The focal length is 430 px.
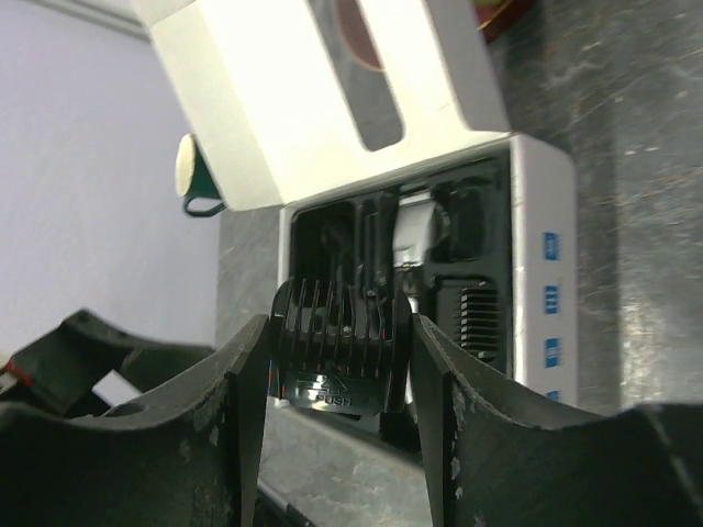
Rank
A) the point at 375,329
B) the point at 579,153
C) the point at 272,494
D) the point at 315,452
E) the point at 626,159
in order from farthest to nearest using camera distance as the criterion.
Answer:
the point at 272,494 > the point at 315,452 > the point at 579,153 > the point at 626,159 > the point at 375,329

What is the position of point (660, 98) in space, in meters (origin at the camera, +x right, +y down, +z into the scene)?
(0.167, -0.089, 0.228)

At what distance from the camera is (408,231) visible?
31.8 cm

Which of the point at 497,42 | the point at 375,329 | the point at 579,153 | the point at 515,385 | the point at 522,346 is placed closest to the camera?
the point at 515,385

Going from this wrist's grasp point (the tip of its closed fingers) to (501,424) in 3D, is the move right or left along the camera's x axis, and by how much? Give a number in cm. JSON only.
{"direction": "right", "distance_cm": 2.3}

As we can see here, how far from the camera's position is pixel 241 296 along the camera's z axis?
0.68 m

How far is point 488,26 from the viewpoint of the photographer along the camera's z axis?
29.6 cm

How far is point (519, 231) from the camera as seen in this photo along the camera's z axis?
0.739 ft

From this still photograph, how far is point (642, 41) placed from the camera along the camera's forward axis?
0.24 meters

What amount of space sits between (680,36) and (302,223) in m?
0.32

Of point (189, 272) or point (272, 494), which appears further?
point (189, 272)

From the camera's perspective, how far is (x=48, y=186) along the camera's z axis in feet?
2.22

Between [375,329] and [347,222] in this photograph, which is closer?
[375,329]

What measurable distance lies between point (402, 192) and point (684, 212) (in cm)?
17.4

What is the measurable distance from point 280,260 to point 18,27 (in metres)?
0.61

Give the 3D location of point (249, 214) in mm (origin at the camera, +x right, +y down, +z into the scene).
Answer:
(-154, -77, 665)

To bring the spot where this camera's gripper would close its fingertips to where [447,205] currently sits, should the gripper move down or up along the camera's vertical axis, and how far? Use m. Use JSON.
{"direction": "up", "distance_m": 0.061}

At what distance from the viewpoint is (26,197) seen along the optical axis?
0.66m

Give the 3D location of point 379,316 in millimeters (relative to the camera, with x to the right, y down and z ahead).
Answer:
(10, 17, 142)

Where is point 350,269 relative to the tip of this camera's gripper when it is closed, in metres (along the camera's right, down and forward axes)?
(0.003, -0.016, 0.234)

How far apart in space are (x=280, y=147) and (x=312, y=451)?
0.33 meters

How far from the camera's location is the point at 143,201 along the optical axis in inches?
29.74

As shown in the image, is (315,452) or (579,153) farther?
(315,452)

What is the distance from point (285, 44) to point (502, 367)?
0.28m

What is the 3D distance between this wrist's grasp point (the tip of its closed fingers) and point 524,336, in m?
0.12

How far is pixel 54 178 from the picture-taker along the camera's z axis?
68.1cm
